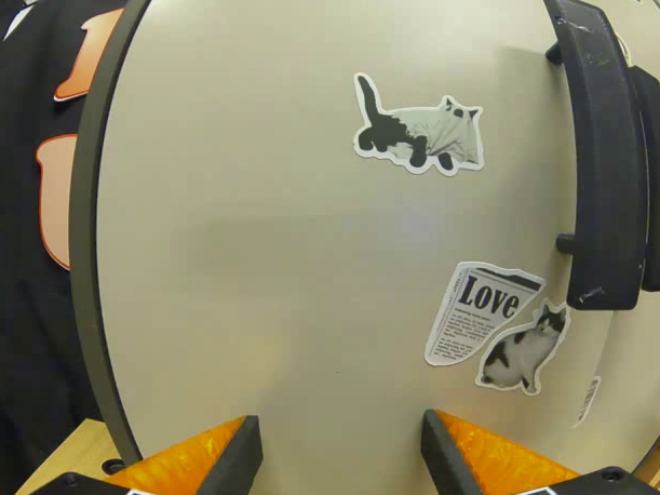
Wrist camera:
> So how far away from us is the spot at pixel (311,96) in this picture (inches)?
Roughly 5.2 inches.
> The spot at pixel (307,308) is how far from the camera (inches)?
Maybe 5.6 inches.
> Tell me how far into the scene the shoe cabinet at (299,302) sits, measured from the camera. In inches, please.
5.5 inches from the camera.
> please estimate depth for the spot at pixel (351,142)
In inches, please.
Roughly 5.3 inches.
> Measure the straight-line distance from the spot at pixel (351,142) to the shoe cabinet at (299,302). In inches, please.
They're about 3.0 inches apart.
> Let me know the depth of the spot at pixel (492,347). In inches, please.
Maybe 5.5 inches.
